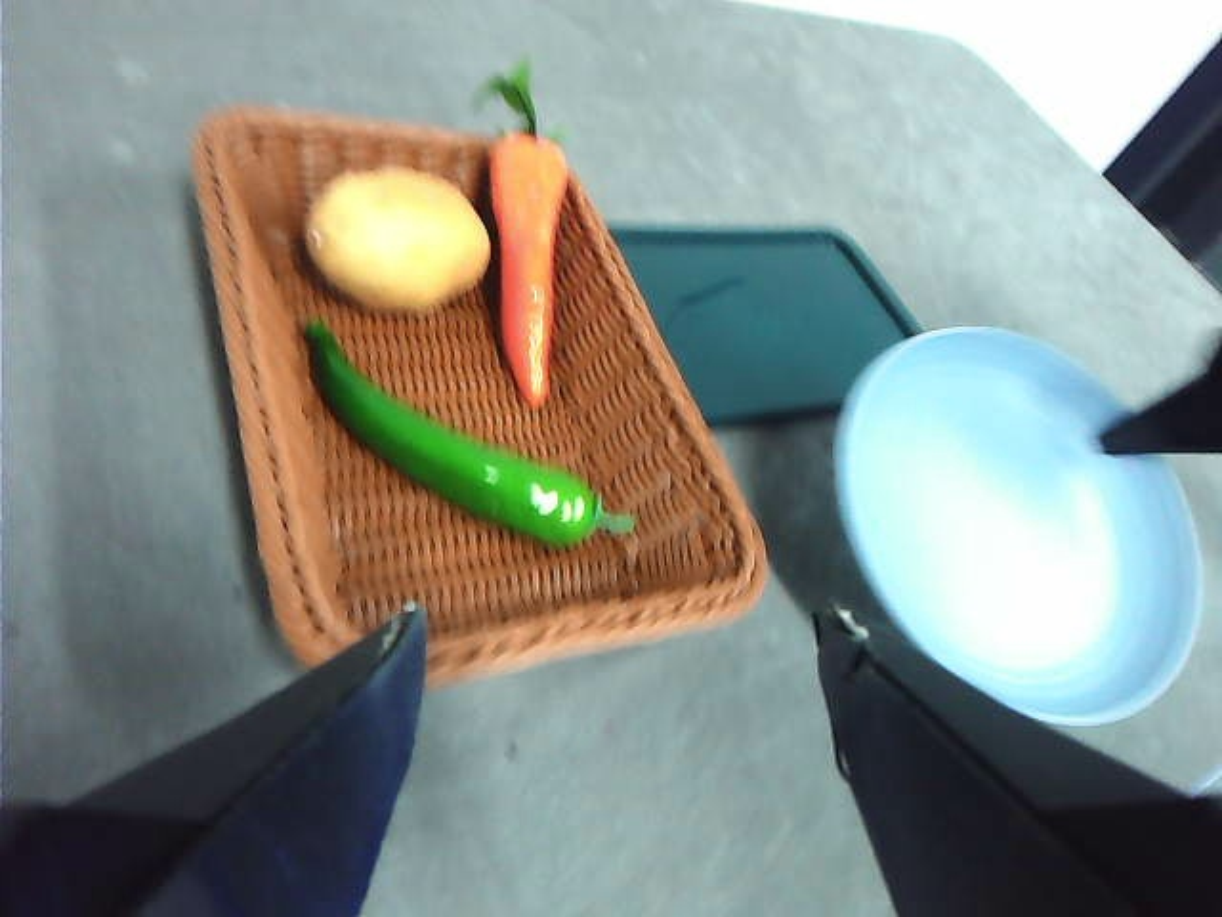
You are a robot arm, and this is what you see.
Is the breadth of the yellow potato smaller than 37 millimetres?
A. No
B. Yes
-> A
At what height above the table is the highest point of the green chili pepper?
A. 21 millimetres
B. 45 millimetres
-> B
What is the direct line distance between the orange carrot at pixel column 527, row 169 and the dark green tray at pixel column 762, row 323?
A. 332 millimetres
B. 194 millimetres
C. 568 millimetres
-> B
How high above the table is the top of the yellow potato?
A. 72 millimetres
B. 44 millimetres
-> A
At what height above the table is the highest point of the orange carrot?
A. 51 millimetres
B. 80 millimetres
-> B
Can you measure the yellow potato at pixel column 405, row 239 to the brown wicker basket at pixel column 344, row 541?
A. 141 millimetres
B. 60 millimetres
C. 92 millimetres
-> A
